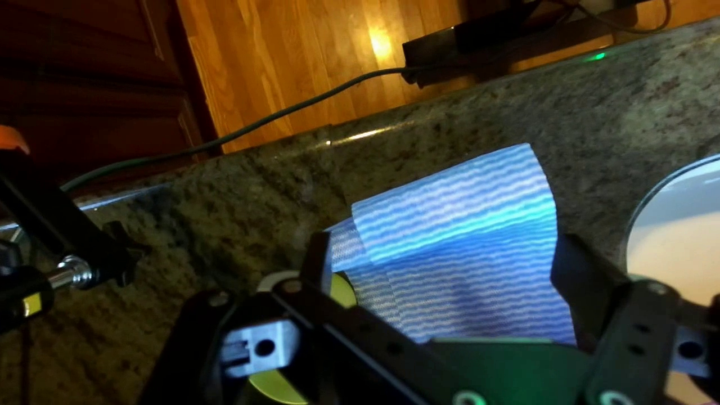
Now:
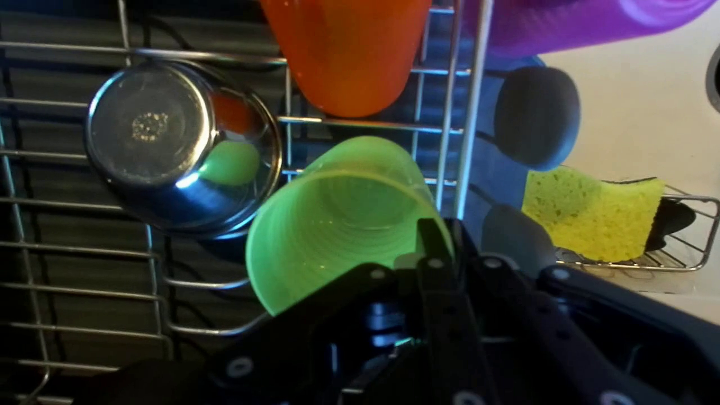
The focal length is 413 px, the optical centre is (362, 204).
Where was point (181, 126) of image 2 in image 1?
out of view
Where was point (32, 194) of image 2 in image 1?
out of view
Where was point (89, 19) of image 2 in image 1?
out of view
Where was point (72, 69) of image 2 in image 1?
out of view
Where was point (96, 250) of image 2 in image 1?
out of view
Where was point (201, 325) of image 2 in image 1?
out of view
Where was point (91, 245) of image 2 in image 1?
out of view
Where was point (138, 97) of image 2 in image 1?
out of view
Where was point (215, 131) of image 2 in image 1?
out of view
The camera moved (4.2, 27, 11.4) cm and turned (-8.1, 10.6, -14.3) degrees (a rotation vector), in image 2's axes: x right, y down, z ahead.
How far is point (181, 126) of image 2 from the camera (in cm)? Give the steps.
Match in image 1: out of view, so can't triangulate
Depth ≈ 16.6 cm
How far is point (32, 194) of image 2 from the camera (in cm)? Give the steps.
Match in image 1: out of view, so can't triangulate
Depth ≈ 26.5 cm
